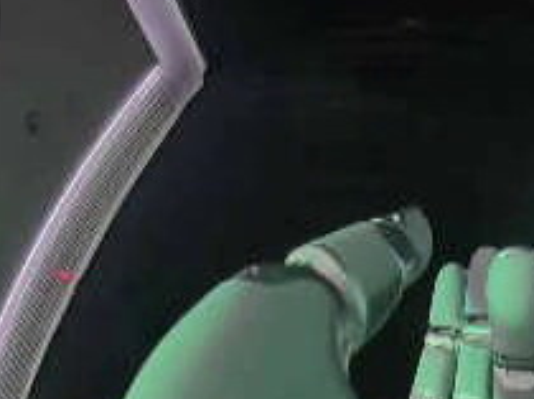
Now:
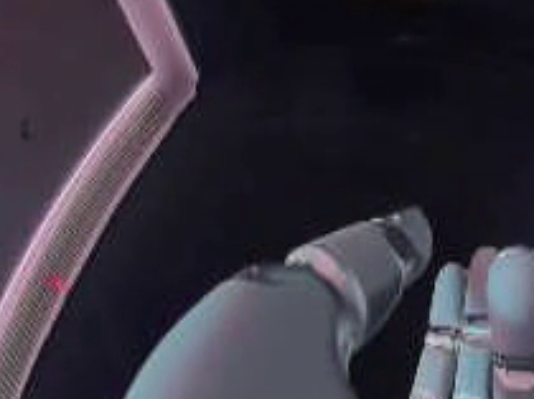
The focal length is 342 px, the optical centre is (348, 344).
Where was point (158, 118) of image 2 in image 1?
[165, 109]
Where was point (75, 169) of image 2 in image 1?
[81, 162]
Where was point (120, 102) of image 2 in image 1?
[126, 95]
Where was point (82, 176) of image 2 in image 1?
[89, 170]
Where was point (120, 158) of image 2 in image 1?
[127, 151]
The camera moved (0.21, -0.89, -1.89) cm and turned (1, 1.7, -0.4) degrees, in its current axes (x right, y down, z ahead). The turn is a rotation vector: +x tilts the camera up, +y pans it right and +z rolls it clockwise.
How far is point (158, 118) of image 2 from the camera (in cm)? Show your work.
Match in image 1: (165, 109)
Lens distortion: too large to triangulate
Estimated depth ≈ 142.5 cm
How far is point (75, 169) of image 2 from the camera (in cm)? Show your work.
Match in image 1: (81, 162)
Lens distortion: too large to triangulate
Estimated depth ≈ 113.7 cm
